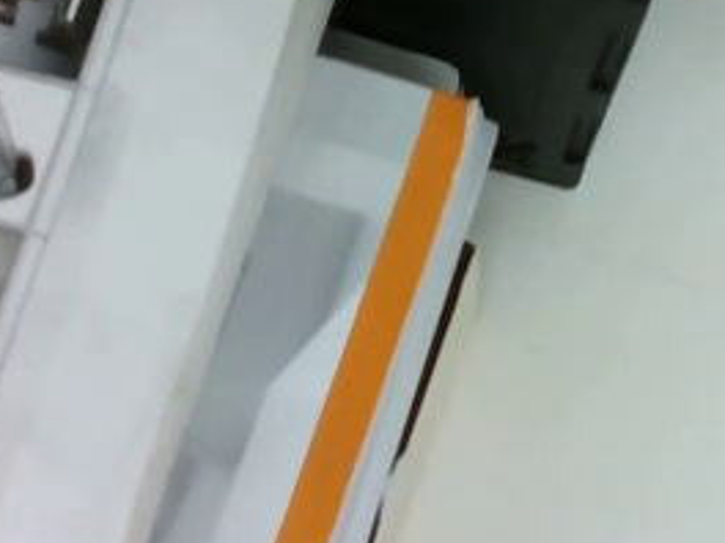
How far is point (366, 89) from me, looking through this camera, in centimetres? 29.5 cm.
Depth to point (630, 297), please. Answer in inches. Somewhere near 14.3 in.
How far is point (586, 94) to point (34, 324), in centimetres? I'd say 11.8 cm.
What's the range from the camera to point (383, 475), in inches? I'd say 12.1 in.
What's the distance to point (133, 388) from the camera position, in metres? It's about 0.261 m away.
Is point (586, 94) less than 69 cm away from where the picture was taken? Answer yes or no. yes
